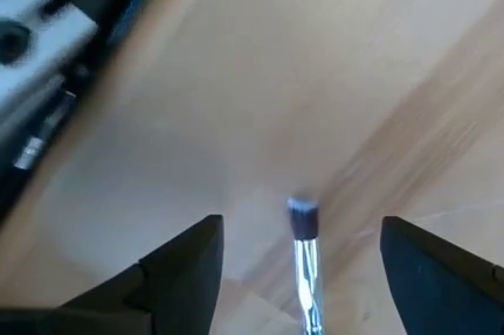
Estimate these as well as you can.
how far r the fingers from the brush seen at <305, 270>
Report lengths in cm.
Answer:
2.2
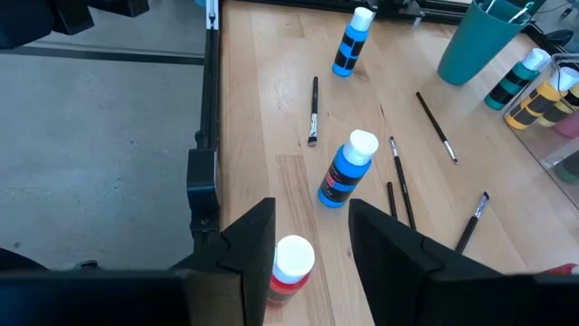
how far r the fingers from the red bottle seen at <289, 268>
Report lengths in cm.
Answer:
9.0
